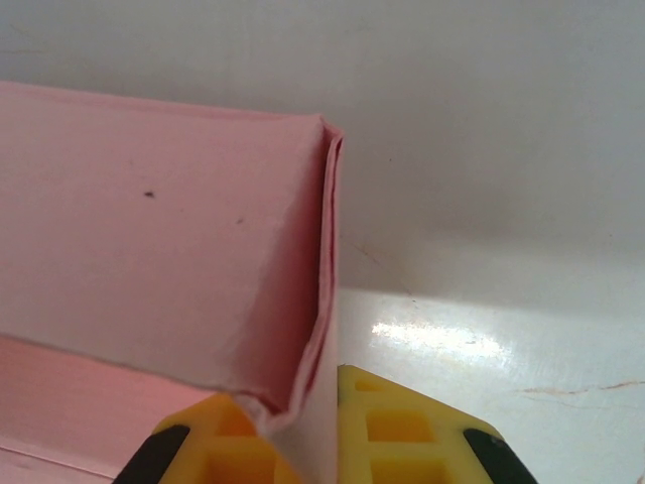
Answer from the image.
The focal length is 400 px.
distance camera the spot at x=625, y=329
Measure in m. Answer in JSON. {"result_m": 0.103}
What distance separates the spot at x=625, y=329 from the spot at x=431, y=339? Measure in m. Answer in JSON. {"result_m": 0.049}
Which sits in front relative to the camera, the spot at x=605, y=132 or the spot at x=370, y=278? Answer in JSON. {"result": "spot at x=605, y=132"}
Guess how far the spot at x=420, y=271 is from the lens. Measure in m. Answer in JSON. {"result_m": 0.110}
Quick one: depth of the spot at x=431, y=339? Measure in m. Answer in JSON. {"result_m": 0.116}
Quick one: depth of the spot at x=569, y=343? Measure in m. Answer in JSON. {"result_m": 0.107}
